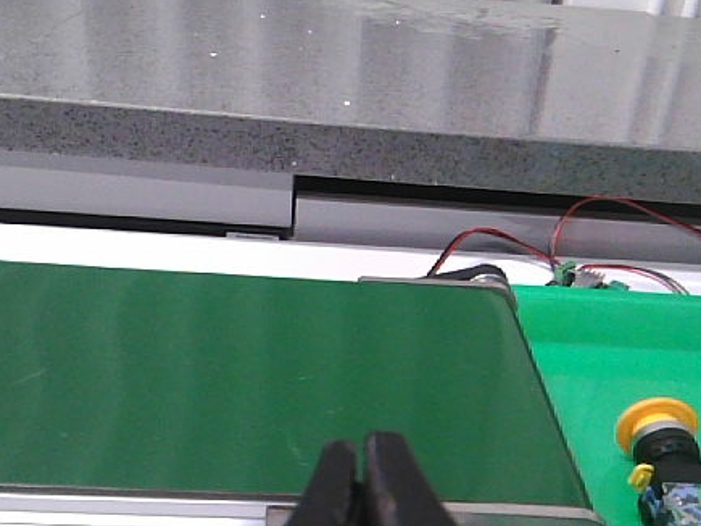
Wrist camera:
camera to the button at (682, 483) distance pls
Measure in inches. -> 13.1 in
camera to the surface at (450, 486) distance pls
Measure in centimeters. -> 26.5 cm
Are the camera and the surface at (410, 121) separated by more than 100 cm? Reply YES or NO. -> NO
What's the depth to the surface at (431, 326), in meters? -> 0.357 m
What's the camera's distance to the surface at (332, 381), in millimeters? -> 314 mm
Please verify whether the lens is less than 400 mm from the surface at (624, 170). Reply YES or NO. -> NO
